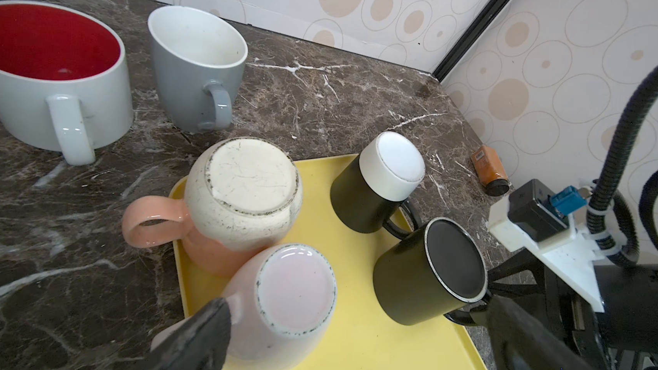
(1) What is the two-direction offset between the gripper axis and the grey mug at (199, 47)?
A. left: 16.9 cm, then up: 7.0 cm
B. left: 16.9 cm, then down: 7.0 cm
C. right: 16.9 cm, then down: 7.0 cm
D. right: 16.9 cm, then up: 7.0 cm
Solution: A. left: 16.9 cm, then up: 7.0 cm
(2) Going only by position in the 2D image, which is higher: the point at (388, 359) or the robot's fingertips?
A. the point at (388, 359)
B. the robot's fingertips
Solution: B. the robot's fingertips
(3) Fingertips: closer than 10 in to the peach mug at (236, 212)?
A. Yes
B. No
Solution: A. Yes
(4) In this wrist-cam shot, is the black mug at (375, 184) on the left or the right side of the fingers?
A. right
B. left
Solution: A. right
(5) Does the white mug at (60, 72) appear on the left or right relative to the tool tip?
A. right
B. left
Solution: B. left
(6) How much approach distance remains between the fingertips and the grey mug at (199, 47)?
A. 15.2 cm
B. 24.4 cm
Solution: B. 24.4 cm
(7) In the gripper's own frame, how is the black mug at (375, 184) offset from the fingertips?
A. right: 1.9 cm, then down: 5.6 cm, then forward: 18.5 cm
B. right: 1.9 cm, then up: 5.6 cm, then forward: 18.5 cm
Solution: A. right: 1.9 cm, then down: 5.6 cm, then forward: 18.5 cm
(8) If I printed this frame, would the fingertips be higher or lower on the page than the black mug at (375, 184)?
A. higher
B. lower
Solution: B. lower
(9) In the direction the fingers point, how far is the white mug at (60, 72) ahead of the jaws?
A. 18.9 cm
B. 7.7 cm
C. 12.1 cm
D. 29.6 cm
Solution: A. 18.9 cm
